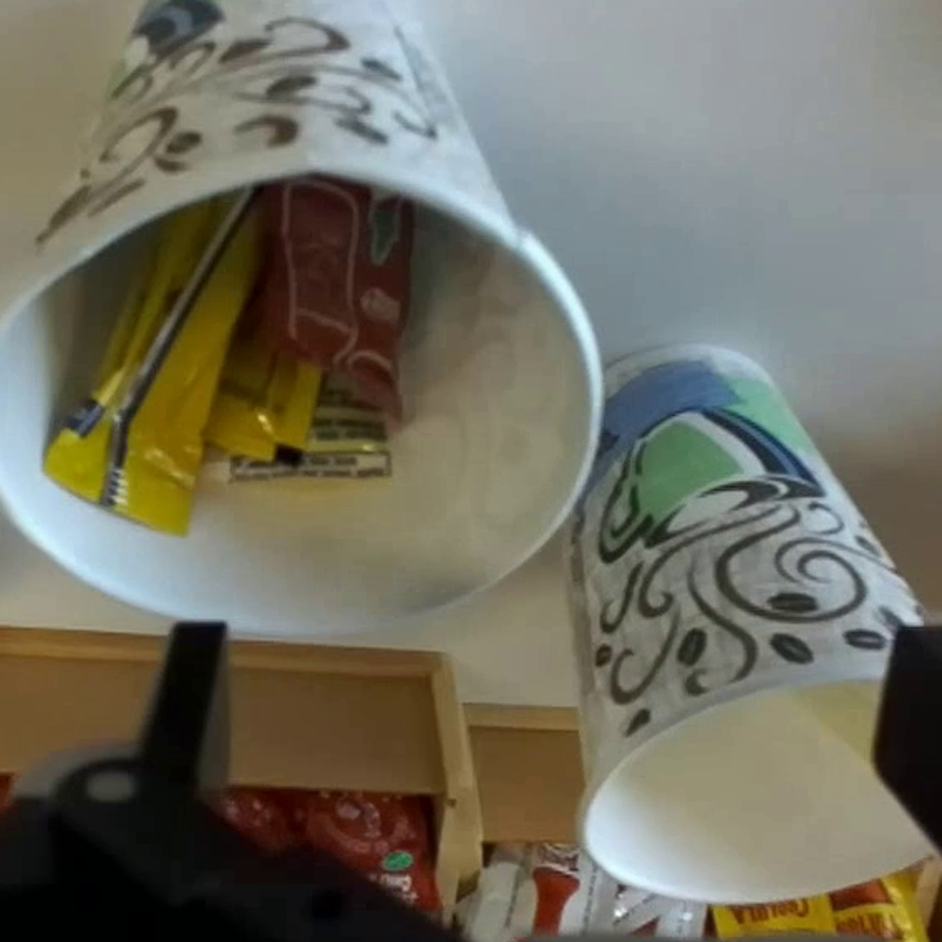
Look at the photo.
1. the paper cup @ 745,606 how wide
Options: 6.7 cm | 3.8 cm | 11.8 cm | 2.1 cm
6.7 cm
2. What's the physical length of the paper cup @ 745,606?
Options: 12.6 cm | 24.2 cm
12.6 cm
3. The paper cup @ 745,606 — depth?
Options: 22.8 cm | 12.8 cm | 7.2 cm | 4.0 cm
22.8 cm
